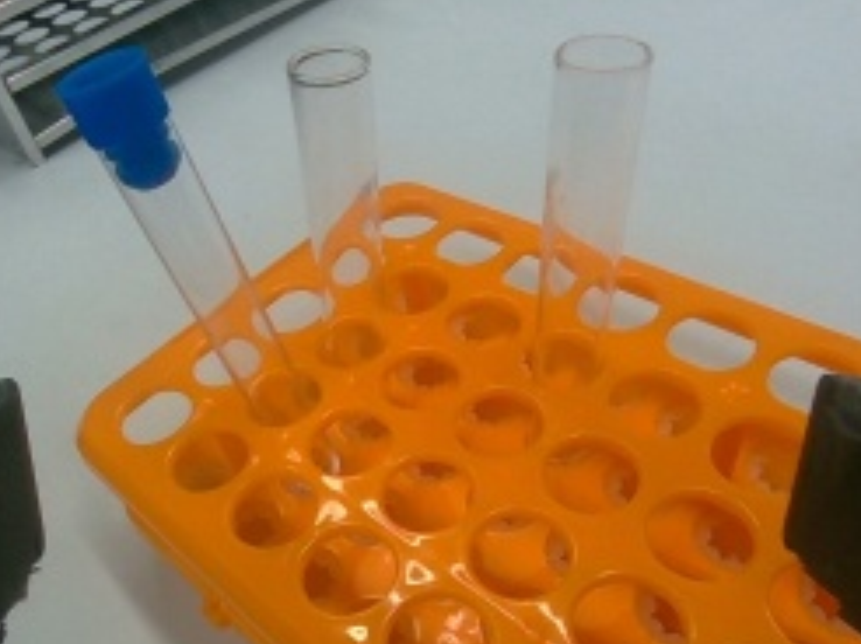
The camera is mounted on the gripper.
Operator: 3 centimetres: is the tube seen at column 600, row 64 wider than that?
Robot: No
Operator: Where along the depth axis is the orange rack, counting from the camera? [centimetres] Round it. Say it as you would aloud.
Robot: Fourteen centimetres
